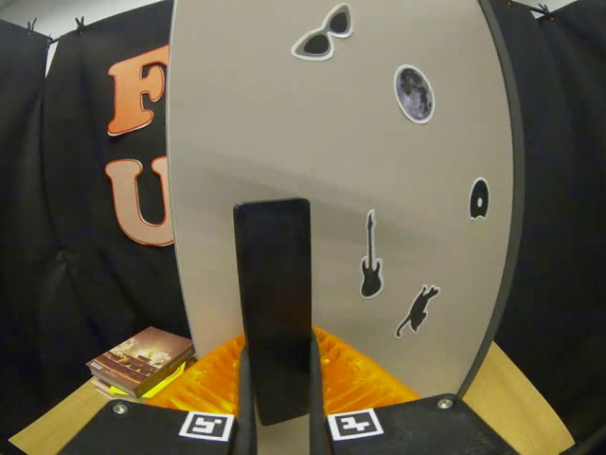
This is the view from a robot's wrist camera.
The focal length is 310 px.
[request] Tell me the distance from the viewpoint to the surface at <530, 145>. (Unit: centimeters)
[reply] roughly 75.2 centimeters
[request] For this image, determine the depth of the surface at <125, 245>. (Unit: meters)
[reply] roughly 0.872 meters
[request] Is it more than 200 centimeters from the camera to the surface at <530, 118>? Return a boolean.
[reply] false
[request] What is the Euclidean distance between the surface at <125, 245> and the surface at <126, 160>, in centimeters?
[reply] roughly 30.6 centimeters
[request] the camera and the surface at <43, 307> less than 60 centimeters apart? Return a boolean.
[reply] false
